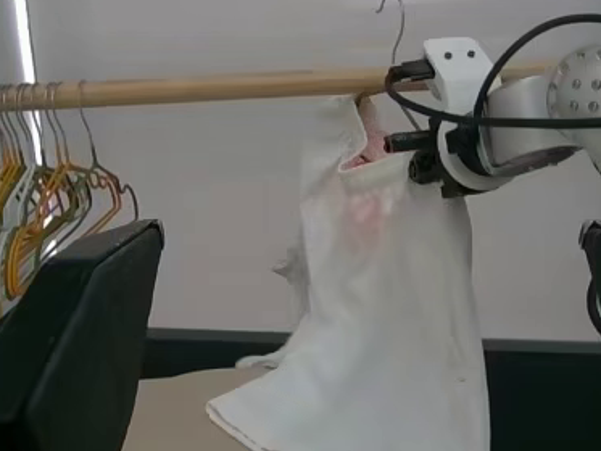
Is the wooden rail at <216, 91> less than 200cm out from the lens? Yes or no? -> yes
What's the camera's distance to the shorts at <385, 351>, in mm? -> around 603mm
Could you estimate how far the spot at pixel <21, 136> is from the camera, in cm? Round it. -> around 72cm
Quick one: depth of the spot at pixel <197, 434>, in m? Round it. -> around 0.60m
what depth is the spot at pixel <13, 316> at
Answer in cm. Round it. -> around 7cm
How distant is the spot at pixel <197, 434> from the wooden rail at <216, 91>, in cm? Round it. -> around 36cm
